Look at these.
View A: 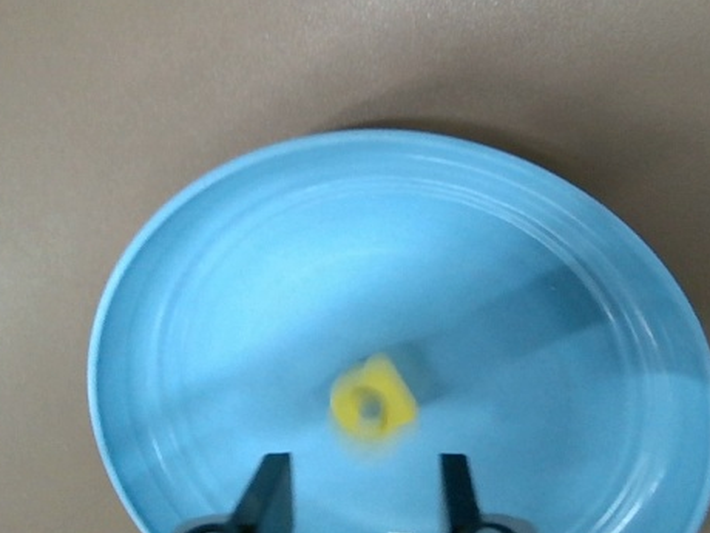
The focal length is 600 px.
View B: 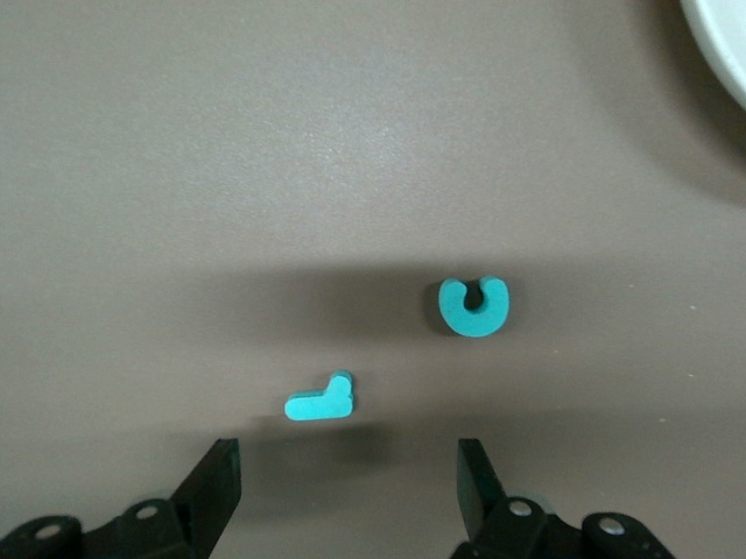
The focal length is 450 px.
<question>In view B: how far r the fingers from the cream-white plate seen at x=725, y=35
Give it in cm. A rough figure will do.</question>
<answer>roughly 19 cm</answer>
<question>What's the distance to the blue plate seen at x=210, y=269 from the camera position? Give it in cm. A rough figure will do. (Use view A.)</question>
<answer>roughly 19 cm</answer>
